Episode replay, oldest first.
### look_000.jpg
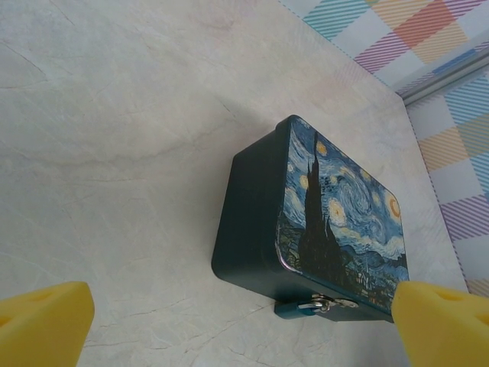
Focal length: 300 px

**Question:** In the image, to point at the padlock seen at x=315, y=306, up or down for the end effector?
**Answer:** Needs to go down.

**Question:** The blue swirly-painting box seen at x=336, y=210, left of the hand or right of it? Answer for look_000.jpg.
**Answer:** My answer: right.

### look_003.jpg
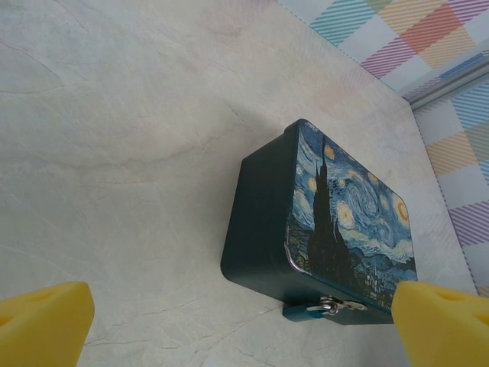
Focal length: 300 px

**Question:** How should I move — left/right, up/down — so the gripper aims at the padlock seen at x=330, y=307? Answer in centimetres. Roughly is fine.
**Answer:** Jog 7 cm right and 12 cm down.

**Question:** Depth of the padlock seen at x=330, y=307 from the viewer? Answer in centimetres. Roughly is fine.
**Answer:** 24 cm from the camera.

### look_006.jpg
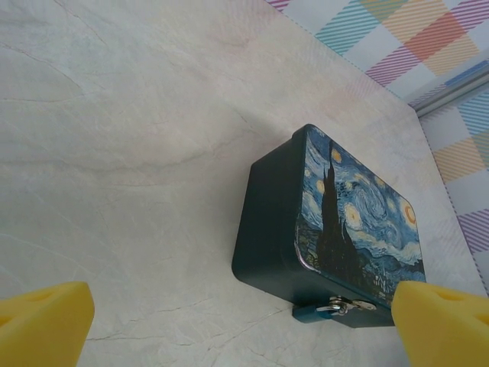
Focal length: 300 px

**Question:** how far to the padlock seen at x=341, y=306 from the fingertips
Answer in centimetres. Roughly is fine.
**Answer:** 18 cm from the fingertips.

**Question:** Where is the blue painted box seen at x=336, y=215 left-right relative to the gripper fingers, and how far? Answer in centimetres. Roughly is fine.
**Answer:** From here, 7 cm right.

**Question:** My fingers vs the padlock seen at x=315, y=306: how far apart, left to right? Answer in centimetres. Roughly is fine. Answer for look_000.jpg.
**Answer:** Probably 6 cm right.

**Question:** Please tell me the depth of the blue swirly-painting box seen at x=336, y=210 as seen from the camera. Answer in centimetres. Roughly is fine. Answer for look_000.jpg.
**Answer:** The blue swirly-painting box seen at x=336, y=210 sits about 24 cm away.

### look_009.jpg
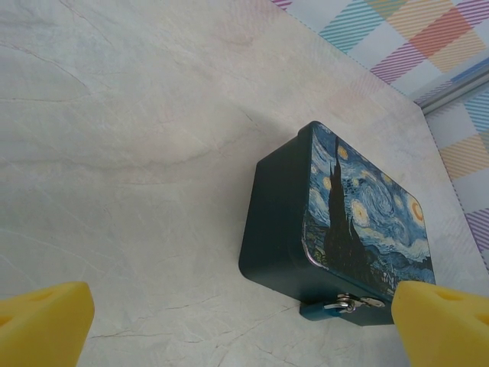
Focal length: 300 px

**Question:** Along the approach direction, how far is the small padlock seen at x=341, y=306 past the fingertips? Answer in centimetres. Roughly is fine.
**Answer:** The small padlock seen at x=341, y=306: 10 cm.

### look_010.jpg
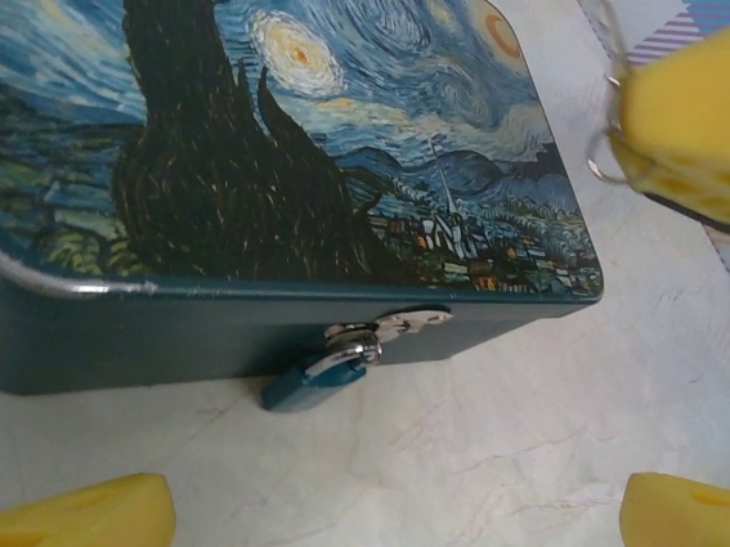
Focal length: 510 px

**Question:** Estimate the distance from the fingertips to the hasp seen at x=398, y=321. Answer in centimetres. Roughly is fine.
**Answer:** Around 4 cm to the hasp seen at x=398, y=321.

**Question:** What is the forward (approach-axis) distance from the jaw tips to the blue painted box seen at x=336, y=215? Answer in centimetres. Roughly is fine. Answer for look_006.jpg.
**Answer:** Roughly 13 cm.

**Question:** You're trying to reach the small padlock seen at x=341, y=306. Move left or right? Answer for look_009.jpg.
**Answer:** From what I can see, right.

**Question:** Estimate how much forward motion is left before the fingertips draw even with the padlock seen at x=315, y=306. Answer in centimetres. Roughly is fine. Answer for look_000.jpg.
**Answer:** Approx. 10 cm.

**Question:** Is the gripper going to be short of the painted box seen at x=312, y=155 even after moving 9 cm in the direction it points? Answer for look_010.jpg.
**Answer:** Nope.

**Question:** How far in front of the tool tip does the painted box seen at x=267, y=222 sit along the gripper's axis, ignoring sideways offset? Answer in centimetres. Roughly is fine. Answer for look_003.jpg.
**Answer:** Roughly 11 cm.

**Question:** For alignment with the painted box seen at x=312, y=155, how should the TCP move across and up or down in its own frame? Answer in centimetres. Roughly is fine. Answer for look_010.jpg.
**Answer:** 2 cm left and 5 cm up should do it.

